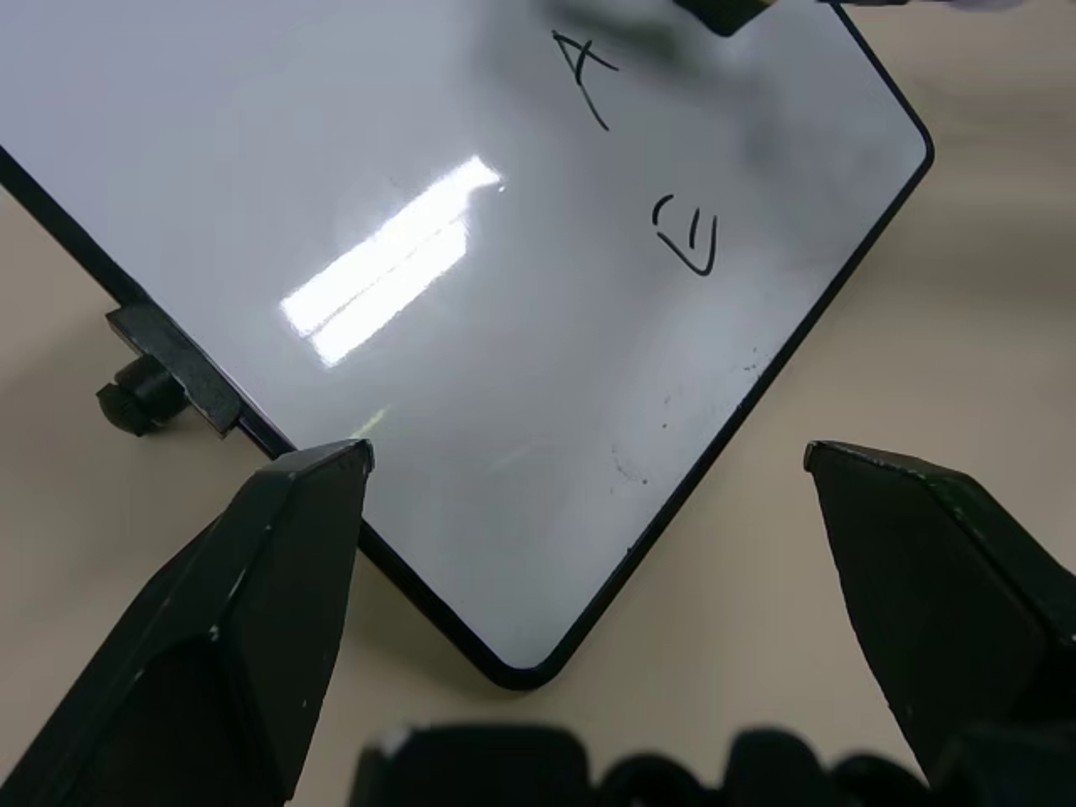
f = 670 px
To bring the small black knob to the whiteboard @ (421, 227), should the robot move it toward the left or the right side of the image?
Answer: Right.
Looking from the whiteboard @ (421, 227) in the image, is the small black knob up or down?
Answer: Down.
